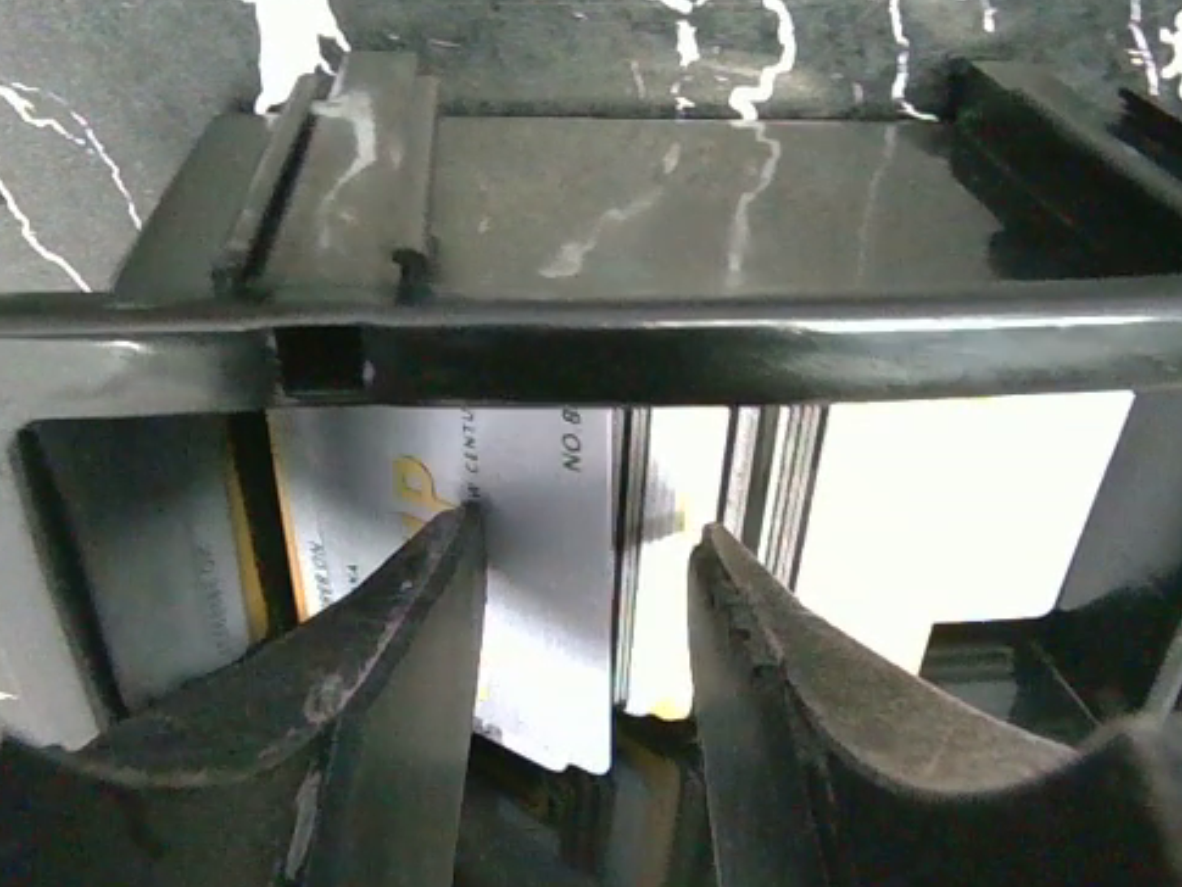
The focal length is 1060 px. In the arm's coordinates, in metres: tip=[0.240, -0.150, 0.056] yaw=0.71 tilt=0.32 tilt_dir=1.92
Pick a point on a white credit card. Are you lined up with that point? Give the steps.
White credit card: at (376, 466)
Where the gripper would land: (580, 530)
Offset right in the picture ≈ -0.028 m
Offset up in the picture ≈ 0.009 m
Picture right, in the arm's axes = (cos(yaw), sin(yaw)) = (cos(0.71), sin(0.71)) = (0.758, 0.652)
Picture up, in the arm's axes = (-sin(yaw), cos(yaw)) = (-0.652, 0.758)
Move = offset right × picture right + offset up × picture up = -0.028 × (0.758, 0.652) + 0.009 × (-0.652, 0.758) = (-0.027, -0.011) m
Goal = tip + move = (0.240, -0.150) + (-0.027, -0.011) = (0.213, -0.161) m
Distance to move = √((-0.027)² + (-0.011)²) = 0.029 m
Lined up (within 0.02 m)? 0.029 ≥ 0.02, so no
